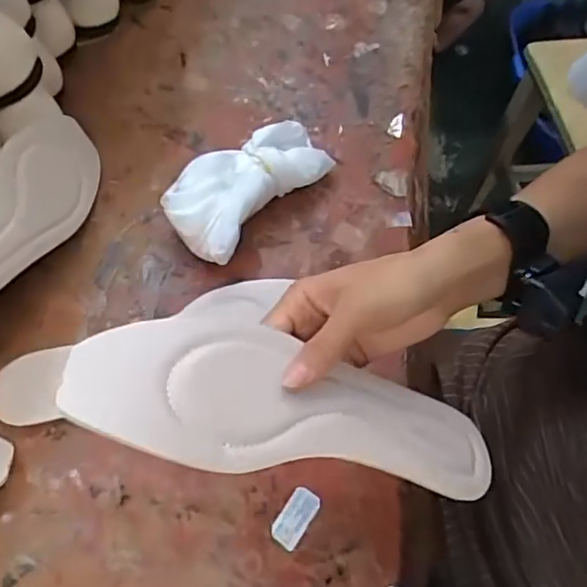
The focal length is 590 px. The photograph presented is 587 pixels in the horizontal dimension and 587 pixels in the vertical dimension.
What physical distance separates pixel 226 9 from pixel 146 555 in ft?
1.816

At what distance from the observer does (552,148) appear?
3.931ft

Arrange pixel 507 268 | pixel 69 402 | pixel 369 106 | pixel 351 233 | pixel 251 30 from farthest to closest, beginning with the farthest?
pixel 251 30
pixel 369 106
pixel 351 233
pixel 507 268
pixel 69 402

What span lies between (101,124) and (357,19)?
29.7 centimetres

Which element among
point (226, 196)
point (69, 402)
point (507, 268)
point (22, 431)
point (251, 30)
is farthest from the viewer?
point (251, 30)

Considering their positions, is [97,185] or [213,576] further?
[97,185]

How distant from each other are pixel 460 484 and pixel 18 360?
0.331 metres

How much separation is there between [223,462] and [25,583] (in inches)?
7.93

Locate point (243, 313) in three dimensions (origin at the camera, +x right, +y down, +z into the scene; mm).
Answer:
(-39, 16, 464)

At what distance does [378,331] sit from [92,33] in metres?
0.475

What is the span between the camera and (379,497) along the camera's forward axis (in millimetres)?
408

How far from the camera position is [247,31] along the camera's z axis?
643 millimetres

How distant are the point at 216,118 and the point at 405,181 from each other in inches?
7.56

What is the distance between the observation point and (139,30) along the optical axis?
24.60 inches

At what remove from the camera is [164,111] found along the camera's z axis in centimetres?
57.4

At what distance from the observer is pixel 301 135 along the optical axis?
526 millimetres

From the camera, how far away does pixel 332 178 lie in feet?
1.773

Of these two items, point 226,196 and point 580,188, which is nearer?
point 580,188

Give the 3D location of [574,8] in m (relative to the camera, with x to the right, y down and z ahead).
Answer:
(0.641, -0.650, 1.337)

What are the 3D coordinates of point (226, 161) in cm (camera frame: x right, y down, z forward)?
(-5.5, -10.8, 48.1)

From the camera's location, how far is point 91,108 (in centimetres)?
55.9

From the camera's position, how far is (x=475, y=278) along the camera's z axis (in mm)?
362

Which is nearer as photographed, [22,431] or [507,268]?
[507,268]
